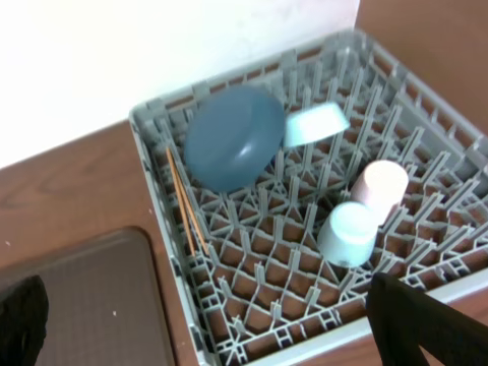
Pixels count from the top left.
<question>What distance is the grey rack near [273, 304] from the robot's fingertips?
A) 10.7 inches
B) 15.7 inches</question>
<answer>B</answer>
